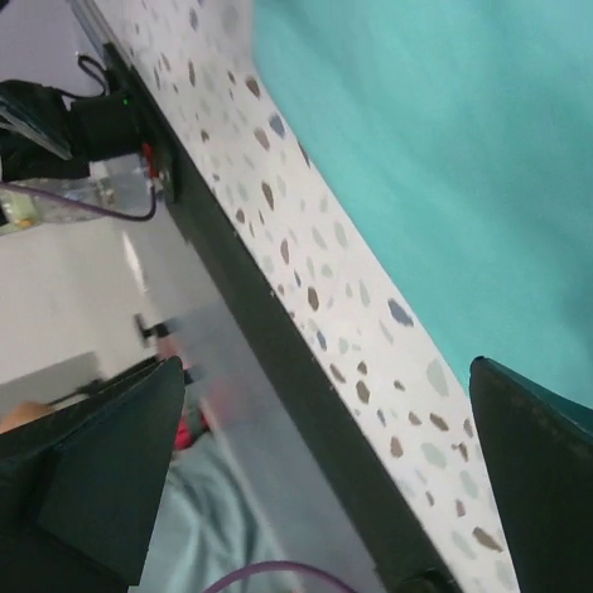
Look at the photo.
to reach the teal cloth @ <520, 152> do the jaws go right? Yes.
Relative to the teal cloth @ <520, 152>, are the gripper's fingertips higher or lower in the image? Lower.
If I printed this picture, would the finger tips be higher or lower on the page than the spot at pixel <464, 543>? Higher.
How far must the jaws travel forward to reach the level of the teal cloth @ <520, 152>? 0.058 meters.
